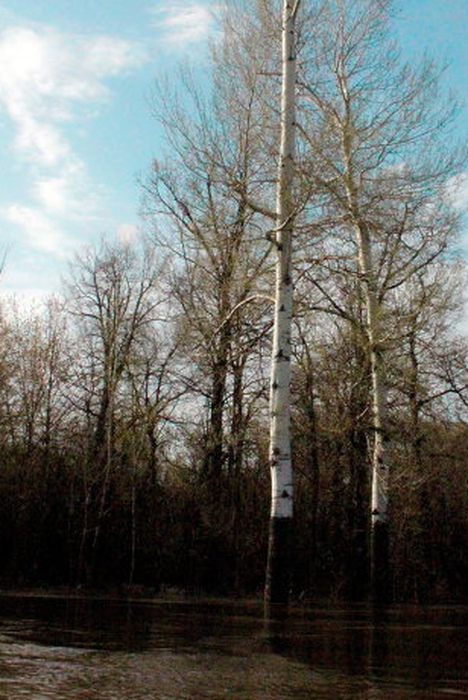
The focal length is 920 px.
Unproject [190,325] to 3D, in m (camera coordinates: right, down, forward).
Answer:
(-0.86, -0.49, 18.51)

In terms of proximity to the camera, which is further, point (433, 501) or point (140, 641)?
point (433, 501)

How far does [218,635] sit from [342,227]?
983 centimetres

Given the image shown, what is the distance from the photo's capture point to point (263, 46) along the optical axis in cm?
1926

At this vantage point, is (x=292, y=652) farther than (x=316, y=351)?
No

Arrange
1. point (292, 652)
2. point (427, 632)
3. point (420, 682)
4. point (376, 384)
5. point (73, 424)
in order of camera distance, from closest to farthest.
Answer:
point (420, 682) → point (292, 652) → point (427, 632) → point (376, 384) → point (73, 424)

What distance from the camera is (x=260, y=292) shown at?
17.7 meters

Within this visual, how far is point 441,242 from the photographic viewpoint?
19.5 meters

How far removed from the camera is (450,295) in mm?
20211

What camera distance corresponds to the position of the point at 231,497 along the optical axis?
76.5 ft

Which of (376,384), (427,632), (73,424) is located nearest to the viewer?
(427,632)

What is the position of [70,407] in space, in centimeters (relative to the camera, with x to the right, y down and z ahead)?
(-477, 167, 2749)

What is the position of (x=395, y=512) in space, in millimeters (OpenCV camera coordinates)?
(3626, 3624, 20786)

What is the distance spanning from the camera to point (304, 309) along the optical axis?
61.6ft

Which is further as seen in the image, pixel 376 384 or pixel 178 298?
pixel 178 298

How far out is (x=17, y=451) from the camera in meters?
24.5

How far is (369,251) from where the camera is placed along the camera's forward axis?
2078 cm

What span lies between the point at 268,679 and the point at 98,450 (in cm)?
1629

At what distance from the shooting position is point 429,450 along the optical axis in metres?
22.7

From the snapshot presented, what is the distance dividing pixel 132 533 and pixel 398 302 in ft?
27.3

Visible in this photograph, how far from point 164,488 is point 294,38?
1208 cm

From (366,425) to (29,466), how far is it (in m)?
8.45

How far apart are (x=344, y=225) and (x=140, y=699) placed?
42.7 ft
